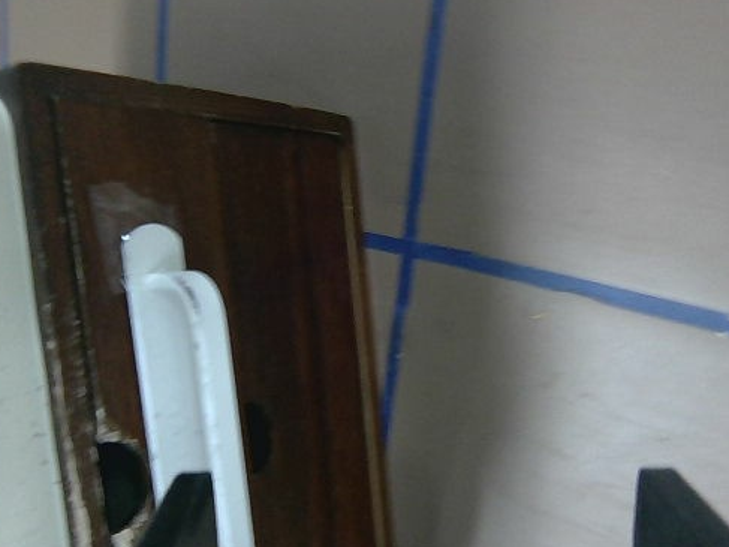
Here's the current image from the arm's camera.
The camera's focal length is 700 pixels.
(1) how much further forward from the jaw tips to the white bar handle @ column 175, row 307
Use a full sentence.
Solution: Measured along the approach axis, the fingertips are short of the white bar handle by 14.1 cm.
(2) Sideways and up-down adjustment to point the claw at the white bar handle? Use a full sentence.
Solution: The alignment correction needed for the white bar handle in the gripper's frame is 9.8 cm to the left and 1.1 cm up.
